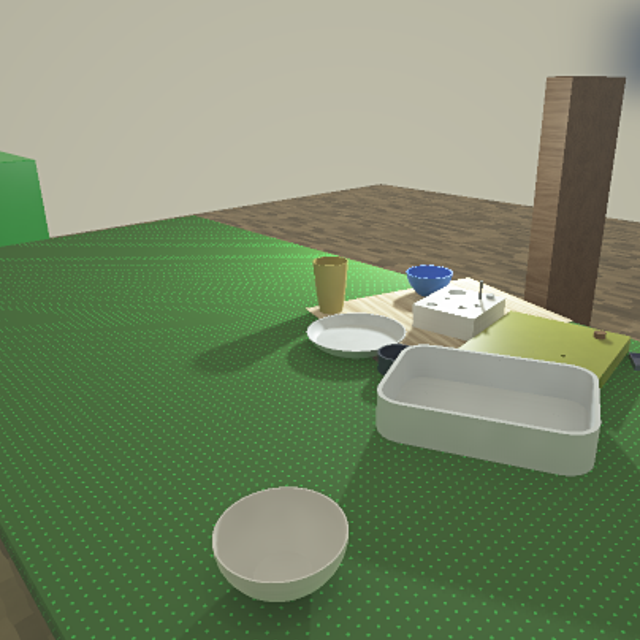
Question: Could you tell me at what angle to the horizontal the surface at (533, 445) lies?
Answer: ~90 deg

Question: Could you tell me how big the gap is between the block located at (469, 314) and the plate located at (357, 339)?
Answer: ~4.3 cm

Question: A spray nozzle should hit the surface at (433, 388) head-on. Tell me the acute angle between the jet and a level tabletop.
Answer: ~90 deg

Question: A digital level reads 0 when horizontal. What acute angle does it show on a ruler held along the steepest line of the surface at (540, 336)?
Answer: ~0 deg

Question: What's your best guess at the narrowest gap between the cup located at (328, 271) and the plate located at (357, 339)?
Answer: ~5.8 cm

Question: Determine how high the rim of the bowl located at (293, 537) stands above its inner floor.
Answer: ~5.1 cm

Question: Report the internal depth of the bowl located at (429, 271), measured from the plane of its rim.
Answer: ~4.6 cm

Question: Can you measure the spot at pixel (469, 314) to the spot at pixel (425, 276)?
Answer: ~29.4 cm

